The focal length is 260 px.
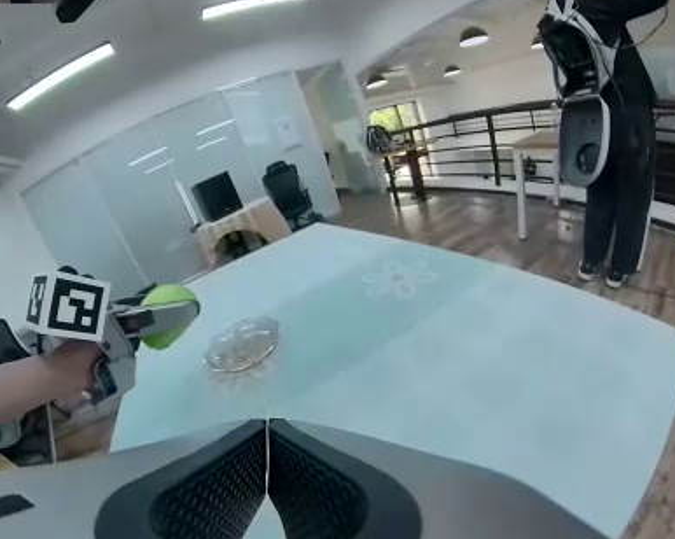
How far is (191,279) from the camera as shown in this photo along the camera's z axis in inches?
137.87

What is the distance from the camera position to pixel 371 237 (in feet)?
2.81

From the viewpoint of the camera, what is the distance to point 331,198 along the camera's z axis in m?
4.25

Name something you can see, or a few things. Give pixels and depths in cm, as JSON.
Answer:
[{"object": "dish", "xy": [242, 347], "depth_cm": 47.4}, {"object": "cabbage", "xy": [167, 336], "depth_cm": 28.4}]

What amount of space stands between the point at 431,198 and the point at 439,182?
1.592ft

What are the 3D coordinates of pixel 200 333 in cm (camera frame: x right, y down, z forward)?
(-33.7, 16.0, 58.6)

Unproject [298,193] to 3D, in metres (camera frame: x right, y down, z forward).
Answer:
(-0.528, -1.076, 3.647)

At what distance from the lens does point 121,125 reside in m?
2.54

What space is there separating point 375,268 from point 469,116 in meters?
3.51

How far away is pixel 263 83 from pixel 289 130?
2.635 feet

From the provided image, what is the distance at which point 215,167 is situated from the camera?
3314 mm

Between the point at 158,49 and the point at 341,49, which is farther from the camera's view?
the point at 341,49

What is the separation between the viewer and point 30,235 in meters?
2.05

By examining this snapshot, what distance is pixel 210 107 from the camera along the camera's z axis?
121.51 inches

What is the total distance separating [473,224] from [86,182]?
4.65 metres

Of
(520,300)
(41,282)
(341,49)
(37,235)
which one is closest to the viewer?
(41,282)

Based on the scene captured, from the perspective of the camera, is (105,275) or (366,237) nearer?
(366,237)

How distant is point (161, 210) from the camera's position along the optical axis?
3073 millimetres
